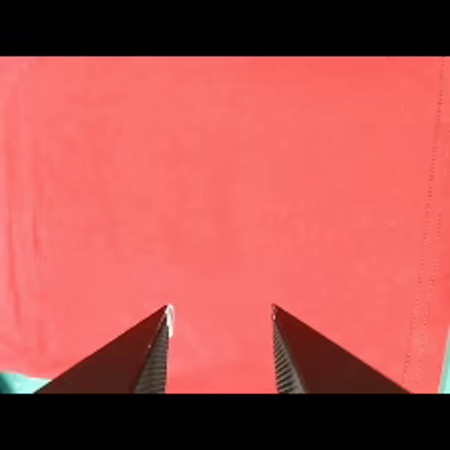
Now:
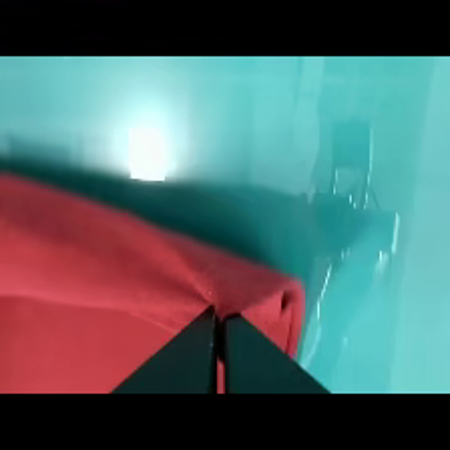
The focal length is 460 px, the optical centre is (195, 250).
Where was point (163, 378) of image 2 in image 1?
on the gripper
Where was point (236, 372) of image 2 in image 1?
on the gripper
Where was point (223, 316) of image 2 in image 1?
on the gripper
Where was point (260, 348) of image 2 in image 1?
on the gripper
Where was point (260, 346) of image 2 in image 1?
on the gripper
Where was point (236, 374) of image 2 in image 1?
on the gripper
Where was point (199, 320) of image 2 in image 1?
on the gripper
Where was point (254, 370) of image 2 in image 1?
on the gripper
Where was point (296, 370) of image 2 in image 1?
on the gripper
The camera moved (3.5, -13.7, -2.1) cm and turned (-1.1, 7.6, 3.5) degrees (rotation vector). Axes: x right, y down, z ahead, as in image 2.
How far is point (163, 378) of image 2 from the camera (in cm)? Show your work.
In image 1: it moves with the camera, so can't triangulate
Depth by eye ≈ 10.9 cm
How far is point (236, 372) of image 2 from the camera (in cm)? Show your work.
In image 1: it moves with the camera, so can't triangulate
Depth by eye ≈ 11.6 cm
